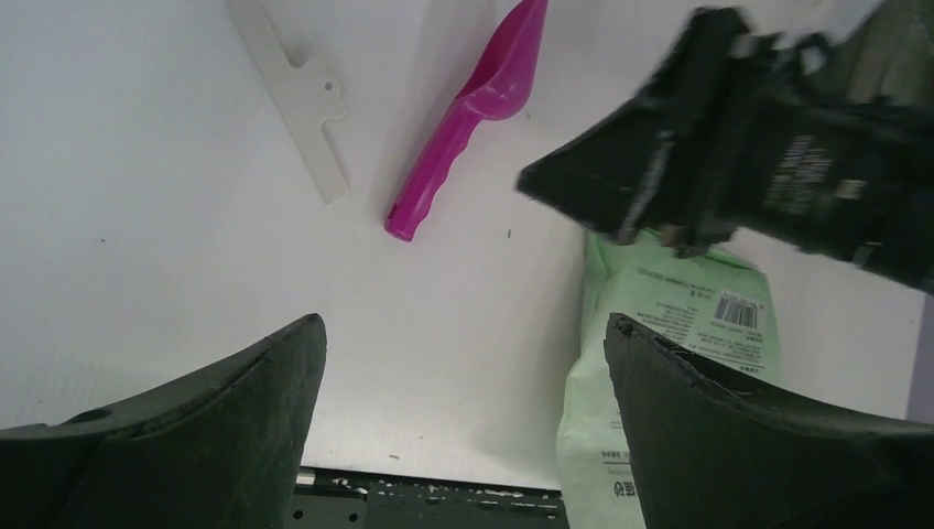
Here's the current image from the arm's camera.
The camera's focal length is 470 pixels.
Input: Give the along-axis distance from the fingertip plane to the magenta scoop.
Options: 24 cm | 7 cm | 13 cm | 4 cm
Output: 24 cm
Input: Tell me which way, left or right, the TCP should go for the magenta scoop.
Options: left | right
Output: right
